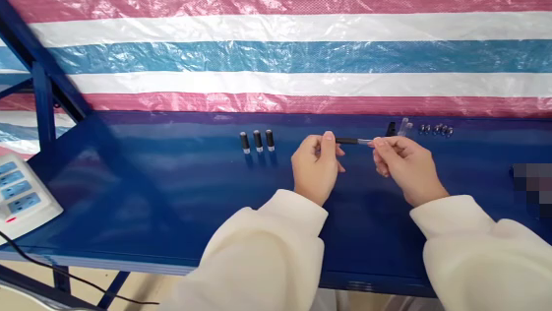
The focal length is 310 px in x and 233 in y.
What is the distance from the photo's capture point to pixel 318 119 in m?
0.636

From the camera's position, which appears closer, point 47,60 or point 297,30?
point 297,30

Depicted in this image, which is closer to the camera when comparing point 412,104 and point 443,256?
point 443,256

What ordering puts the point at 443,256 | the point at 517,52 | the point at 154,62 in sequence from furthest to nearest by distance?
the point at 154,62 → the point at 517,52 → the point at 443,256

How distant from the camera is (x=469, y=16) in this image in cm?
44.9

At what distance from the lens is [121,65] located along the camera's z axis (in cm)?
60.3

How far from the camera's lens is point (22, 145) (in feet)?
2.968

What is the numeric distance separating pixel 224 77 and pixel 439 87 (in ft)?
1.321

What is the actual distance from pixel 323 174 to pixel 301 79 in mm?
296

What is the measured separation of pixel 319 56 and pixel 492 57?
29.2cm

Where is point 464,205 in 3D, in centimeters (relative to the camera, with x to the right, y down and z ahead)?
(20.1, 6.9, 33.3)

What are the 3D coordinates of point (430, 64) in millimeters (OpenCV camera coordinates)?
(274, -214, 525)

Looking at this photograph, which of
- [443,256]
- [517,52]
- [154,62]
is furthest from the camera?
[154,62]

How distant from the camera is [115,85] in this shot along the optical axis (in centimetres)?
64.4

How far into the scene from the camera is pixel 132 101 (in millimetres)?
676

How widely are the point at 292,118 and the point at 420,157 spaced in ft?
1.080

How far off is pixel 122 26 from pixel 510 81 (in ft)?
2.287

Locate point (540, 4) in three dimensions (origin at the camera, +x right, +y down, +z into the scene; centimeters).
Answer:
(39.2, -29.5, 42.2)

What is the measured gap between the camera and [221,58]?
22.22 inches

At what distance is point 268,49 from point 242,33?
0.182 feet

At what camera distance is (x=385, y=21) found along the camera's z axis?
470 mm

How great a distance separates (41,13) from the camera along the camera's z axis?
0.512 meters

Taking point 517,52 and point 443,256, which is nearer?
point 443,256
